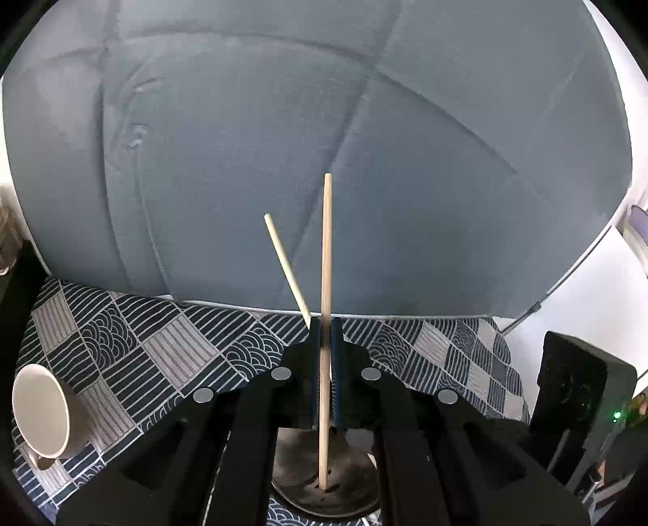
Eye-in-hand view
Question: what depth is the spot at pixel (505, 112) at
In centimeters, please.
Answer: 15.0

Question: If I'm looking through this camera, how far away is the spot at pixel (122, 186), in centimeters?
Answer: 16.0

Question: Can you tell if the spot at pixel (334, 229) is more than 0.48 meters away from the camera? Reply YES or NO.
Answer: NO

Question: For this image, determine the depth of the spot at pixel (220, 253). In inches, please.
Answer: 9.5

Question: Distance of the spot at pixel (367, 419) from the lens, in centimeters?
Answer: 6.5

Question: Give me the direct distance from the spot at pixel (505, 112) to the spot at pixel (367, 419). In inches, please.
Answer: 10.1

